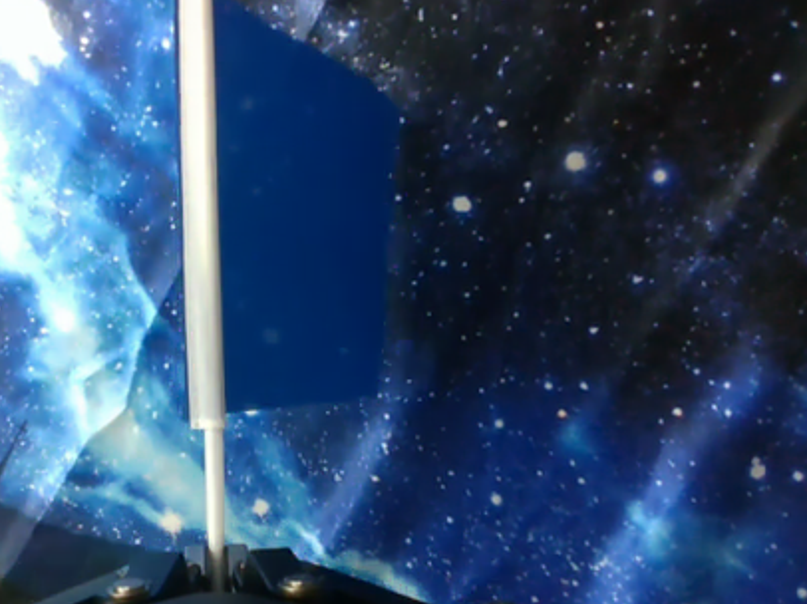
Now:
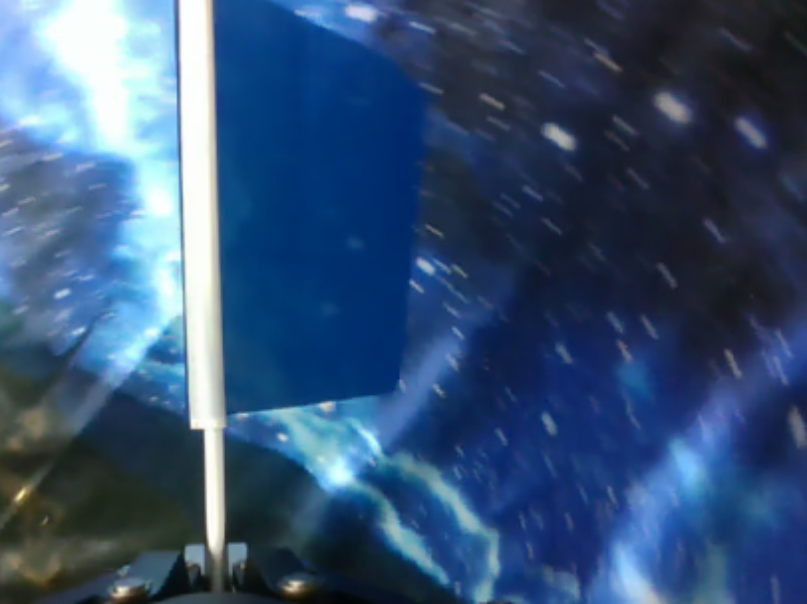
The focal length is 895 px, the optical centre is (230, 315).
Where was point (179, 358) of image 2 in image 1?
[102, 478]
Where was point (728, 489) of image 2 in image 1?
[694, 546]
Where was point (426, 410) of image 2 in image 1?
[365, 503]
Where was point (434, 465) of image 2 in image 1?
[384, 561]
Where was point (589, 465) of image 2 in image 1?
[547, 539]
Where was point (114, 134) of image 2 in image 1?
[10, 252]
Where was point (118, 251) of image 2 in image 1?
[27, 373]
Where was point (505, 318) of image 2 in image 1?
[435, 393]
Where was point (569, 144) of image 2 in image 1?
[469, 207]
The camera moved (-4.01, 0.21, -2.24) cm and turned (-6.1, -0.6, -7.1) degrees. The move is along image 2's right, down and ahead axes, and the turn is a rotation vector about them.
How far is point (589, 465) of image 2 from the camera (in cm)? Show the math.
Same point in image 1: (547, 539)
Lens distortion: small
With the camera's turn undone = (547, 539) rotated by (6.1, 0.6, 7.1) degrees = (526, 478)
Shift in x = 526 - 589 = -63 px
Pixels from centre = 526 - 230 = 296 px
Depth = (focal length * move right - pixels from centre * move ahead) / shift = (895 * (-4.01) - 296 * (-2.24)) / (-63) = (-3588.95 - (-663.04)) / (-63) = -2925.91 / (-63) = 46.4 cm
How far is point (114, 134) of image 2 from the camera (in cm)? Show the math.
Same point in image 1: (10, 252)
Lens distortion: small
With the camera's turn undone = (10, 252) rotated by (6.1, 0.6, 7.1) degrees = (32, 129)
Shift in x = 32 - 114 = -82 px
Pixels from centre = 32 - 230 = -198 px
Depth = (focal length * move right - pixels from centre * move ahead) / shift = (895 * (-4.01) - (-198) * (-2.24)) / (-82) = (-3588.95 - 443.52) / (-82) = -4032.47 / (-82) = 49.2 cm
